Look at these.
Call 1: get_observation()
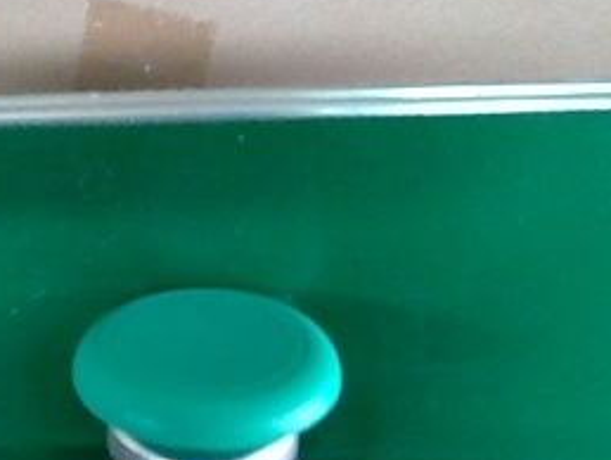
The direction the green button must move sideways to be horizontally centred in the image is right.
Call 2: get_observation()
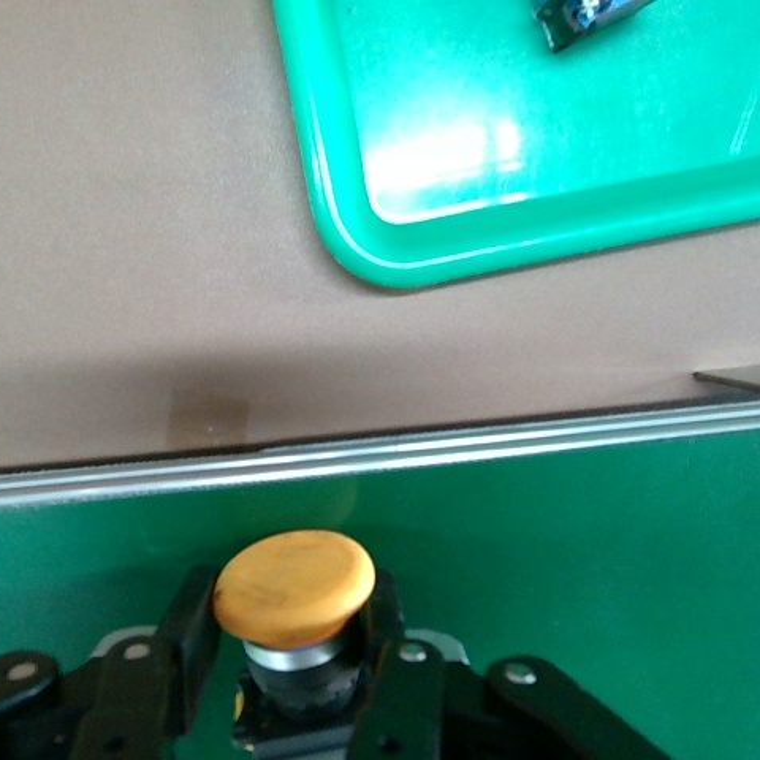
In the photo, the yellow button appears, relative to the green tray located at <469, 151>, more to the left.
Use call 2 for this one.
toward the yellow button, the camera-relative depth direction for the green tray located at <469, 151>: closer
